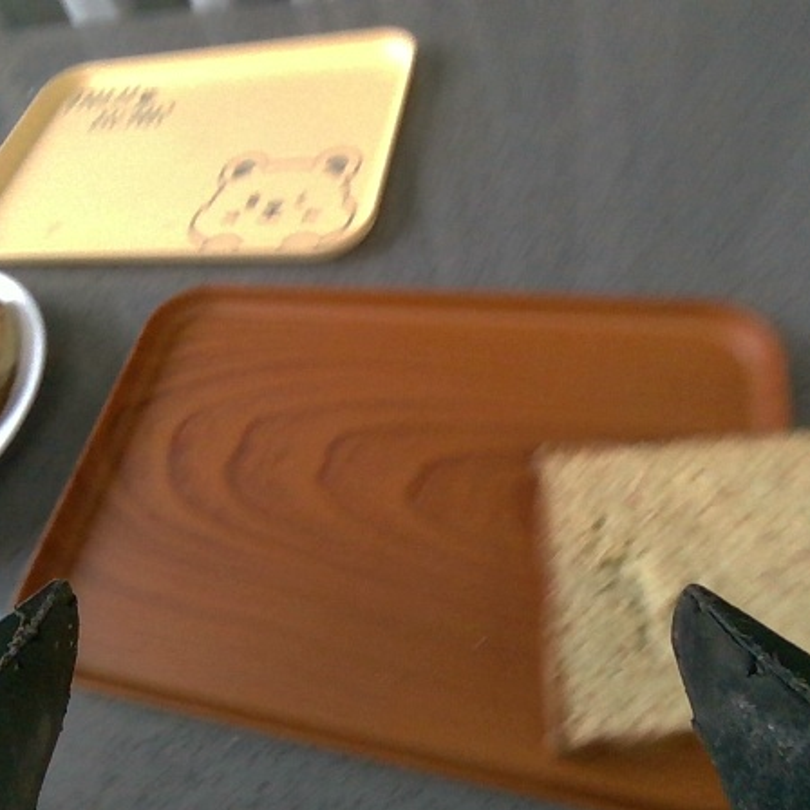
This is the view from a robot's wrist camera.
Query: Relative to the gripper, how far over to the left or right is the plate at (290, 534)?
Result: 0.8 in left
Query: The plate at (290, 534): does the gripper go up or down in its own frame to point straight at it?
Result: down
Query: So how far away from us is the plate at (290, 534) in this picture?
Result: 12.2 in
